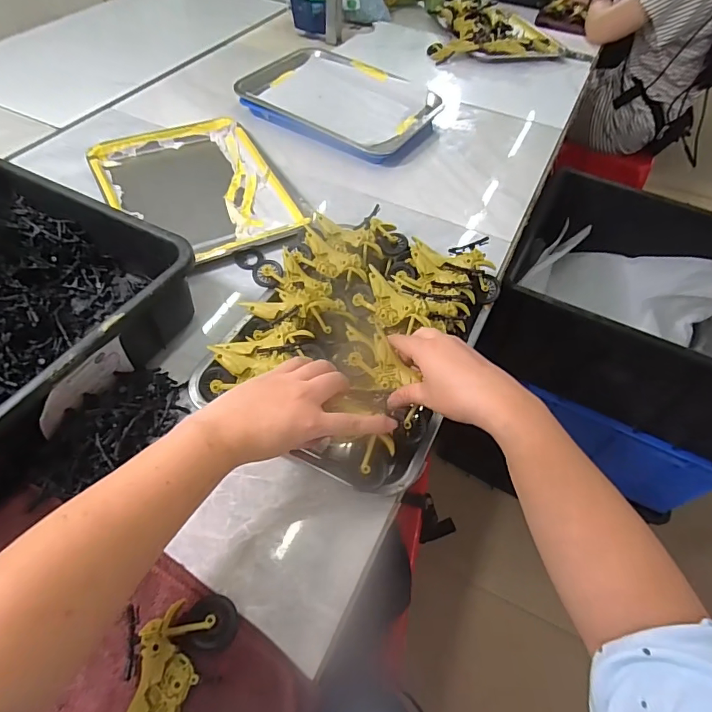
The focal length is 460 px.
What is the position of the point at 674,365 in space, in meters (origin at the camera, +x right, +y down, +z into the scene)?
(0.515, 0.016, 0.742)

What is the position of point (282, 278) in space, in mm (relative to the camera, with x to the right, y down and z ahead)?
(-93, -99, 581)

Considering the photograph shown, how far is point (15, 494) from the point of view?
424 millimetres

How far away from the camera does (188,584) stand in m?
0.393

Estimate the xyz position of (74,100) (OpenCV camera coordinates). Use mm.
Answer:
(-606, -549, 986)

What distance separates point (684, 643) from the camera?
0.305 m

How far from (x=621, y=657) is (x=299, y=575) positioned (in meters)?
0.248

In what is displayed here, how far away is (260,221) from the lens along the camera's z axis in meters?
0.694

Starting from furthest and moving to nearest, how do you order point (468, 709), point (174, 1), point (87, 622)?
1. point (174, 1)
2. point (468, 709)
3. point (87, 622)

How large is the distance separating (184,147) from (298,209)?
0.287 metres

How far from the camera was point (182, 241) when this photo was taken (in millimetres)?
517

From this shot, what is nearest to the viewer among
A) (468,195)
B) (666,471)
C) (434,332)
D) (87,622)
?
(87,622)

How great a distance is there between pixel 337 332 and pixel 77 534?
1.070 ft

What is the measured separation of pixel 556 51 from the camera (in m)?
1.137

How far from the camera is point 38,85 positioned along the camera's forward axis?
3.298 feet

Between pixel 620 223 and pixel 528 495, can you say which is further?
pixel 620 223

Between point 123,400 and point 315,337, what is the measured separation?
8.29 inches

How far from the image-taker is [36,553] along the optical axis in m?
0.253

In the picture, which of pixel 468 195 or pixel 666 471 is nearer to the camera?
pixel 468 195

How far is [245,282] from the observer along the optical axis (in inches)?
24.52

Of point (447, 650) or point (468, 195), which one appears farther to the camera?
point (468, 195)

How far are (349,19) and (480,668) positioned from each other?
1452 millimetres

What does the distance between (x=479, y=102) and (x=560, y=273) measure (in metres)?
0.432
